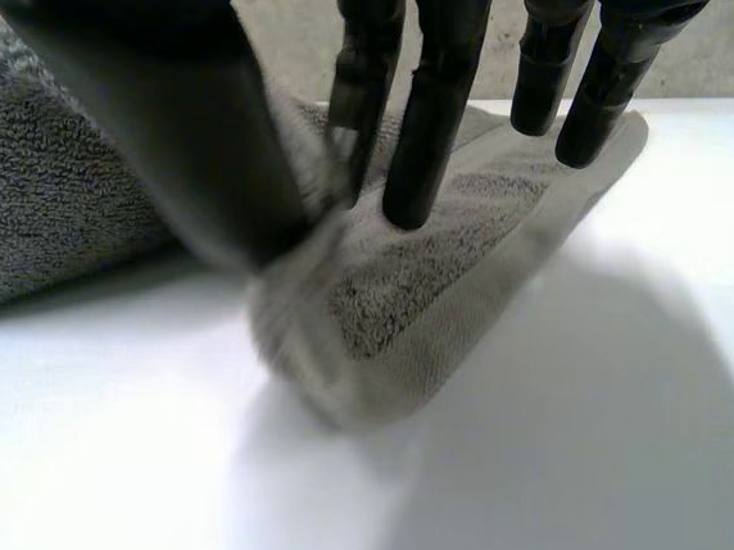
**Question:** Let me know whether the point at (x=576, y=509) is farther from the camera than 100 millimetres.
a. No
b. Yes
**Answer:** b. Yes

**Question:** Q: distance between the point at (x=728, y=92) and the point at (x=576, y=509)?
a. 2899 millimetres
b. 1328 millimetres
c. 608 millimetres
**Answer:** c. 608 millimetres

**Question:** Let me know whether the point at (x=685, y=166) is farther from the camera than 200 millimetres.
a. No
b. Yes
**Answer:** b. Yes

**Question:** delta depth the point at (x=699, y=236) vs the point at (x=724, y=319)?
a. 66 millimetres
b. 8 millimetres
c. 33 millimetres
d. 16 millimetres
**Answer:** a. 66 millimetres

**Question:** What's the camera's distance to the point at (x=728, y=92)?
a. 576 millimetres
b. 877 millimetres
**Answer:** a. 576 millimetres

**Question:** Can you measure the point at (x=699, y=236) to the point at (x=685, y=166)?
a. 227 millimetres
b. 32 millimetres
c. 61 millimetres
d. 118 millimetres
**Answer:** d. 118 millimetres

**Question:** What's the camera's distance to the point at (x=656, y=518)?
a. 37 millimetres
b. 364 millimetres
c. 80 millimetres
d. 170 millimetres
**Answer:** d. 170 millimetres

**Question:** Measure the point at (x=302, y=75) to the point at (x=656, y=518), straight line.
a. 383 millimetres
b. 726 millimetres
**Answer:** b. 726 millimetres

